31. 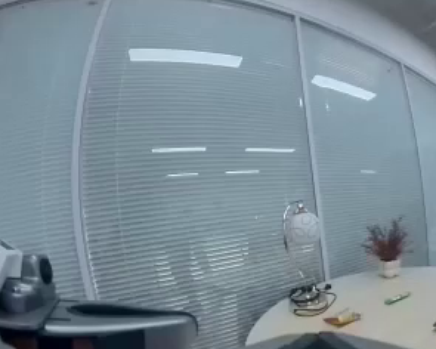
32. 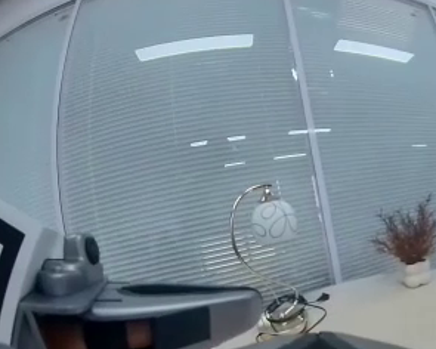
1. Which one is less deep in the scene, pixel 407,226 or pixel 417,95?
Pixel 407,226.
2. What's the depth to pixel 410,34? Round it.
94 cm.
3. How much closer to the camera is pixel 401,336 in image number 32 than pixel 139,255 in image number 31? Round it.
64 cm.
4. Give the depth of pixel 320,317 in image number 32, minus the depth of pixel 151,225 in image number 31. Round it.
-45 cm.
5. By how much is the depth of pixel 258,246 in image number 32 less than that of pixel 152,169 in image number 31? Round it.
15 cm.
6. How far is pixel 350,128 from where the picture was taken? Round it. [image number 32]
86 cm.
